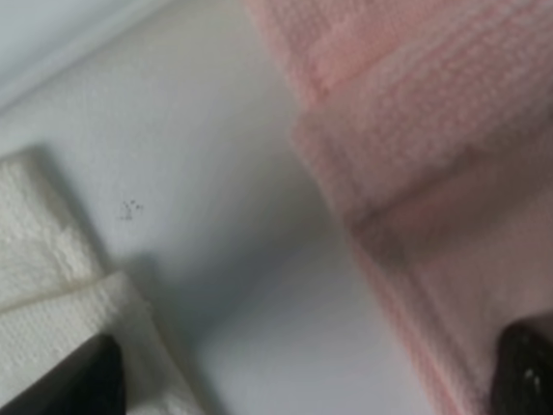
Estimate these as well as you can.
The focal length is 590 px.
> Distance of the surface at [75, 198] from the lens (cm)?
11.5 centimeters
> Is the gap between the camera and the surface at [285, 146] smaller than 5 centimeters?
no
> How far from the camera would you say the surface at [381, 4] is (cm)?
9.9 centimeters
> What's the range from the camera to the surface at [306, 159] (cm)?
11.0 centimeters
